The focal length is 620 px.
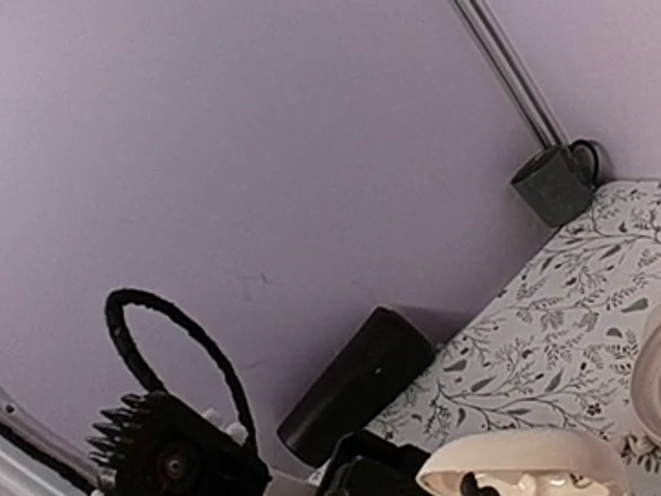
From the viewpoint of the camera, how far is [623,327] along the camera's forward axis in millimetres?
579

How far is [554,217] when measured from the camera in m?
0.810

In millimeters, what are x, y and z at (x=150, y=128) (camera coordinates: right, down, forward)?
(-209, -134, 690)

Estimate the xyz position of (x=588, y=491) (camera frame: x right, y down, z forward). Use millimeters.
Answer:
(53, 53, 118)

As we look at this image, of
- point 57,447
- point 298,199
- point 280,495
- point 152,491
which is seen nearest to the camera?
point 152,491

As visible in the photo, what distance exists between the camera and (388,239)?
31.86 inches

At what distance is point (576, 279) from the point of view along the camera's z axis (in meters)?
0.700

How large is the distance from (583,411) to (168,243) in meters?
0.483

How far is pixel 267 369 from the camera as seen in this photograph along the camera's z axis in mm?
773

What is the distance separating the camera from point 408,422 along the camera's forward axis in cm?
69.4

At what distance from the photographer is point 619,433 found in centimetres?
47.8

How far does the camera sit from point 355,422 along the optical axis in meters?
0.740

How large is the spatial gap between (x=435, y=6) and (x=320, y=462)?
61.4 centimetres

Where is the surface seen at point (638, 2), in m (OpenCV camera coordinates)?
(0.327, -0.261, 0.573)

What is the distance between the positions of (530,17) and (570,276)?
336mm

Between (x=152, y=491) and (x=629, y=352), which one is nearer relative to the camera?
(x=152, y=491)

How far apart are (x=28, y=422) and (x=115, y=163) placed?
401 mm

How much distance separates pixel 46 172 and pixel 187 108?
0.590 feet

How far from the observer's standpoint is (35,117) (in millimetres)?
643

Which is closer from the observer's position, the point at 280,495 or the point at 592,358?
the point at 280,495

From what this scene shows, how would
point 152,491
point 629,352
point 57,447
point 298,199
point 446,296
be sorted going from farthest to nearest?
point 446,296 > point 298,199 > point 629,352 > point 57,447 > point 152,491

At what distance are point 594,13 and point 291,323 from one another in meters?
0.525

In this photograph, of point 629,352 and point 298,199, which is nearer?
point 629,352
